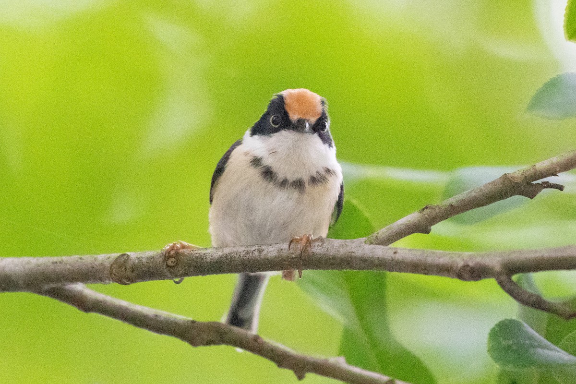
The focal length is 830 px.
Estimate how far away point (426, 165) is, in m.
0.337
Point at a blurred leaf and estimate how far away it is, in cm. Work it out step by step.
Location: (474, 181)
Edges: (447, 182), (527, 201)
Size in pixels = √((527 − 447)² + (201 − 182)²) = 82 px
Real size ≈ 3.0 cm
Distance from the camera = focal length × real size ÷ size in pixels = 830 × 3.0 ÷ 82 = 30.4 cm
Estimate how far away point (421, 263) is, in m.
0.238
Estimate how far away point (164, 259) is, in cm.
28.4
